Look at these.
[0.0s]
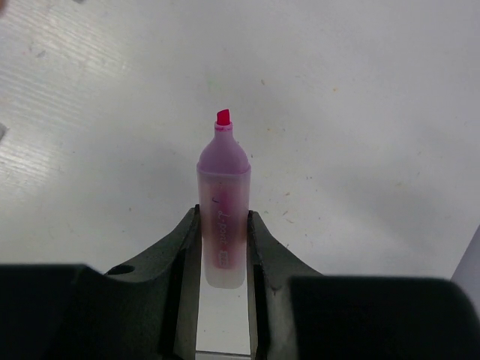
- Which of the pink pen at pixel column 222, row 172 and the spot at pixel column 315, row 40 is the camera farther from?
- The spot at pixel column 315, row 40.
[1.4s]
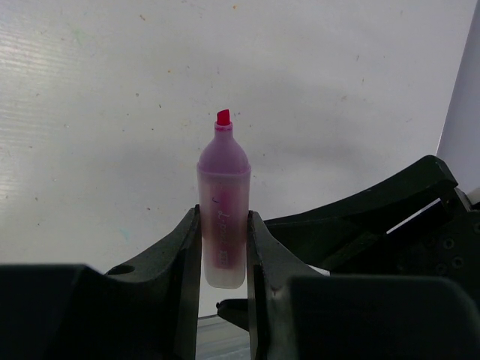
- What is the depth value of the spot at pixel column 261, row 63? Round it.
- 37 cm.
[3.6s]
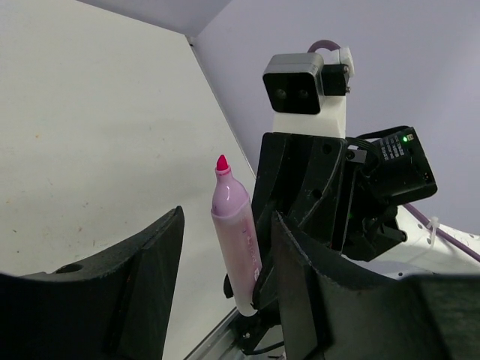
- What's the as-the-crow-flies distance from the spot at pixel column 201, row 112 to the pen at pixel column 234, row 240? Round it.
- 66 cm.
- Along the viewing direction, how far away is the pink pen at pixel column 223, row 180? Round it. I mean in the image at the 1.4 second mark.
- 13 cm.
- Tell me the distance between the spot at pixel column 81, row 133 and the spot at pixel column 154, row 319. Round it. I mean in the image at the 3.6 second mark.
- 46 cm.
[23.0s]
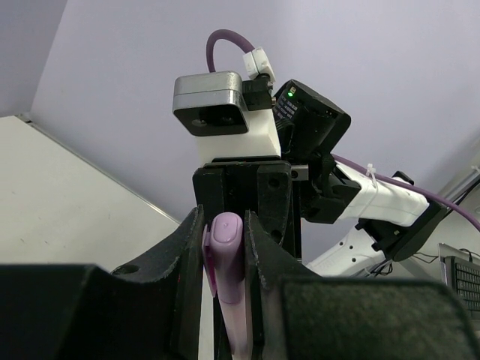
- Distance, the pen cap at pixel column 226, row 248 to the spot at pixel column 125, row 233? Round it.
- 62 cm.
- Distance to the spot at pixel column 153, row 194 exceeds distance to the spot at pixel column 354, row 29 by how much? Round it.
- 20 cm.
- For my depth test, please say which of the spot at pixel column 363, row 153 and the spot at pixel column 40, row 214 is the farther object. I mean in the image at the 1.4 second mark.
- The spot at pixel column 363, row 153.
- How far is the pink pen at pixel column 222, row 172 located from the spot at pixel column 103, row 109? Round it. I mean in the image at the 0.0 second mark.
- 21 cm.
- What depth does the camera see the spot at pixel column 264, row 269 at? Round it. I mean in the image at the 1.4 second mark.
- 8 cm.
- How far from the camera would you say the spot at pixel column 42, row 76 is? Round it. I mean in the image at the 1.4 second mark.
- 26 cm.
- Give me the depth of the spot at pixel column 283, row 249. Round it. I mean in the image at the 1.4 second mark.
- 9 cm.
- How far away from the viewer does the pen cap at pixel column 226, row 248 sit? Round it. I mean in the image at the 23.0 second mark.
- 9 cm.
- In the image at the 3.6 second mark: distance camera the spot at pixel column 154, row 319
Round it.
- 10 cm.
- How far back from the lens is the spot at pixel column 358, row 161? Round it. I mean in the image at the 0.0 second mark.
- 44 cm.
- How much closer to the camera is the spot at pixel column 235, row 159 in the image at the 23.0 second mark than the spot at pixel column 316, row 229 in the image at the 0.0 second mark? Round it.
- 23 cm.
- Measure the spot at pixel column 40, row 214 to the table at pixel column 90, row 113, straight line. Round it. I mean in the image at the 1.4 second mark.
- 11 cm.
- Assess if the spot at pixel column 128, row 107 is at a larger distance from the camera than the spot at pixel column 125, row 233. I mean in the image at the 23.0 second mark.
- Yes.
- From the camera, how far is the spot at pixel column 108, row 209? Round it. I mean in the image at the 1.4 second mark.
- 32 cm.
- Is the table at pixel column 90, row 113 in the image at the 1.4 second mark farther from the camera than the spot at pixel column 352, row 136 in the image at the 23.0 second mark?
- No.
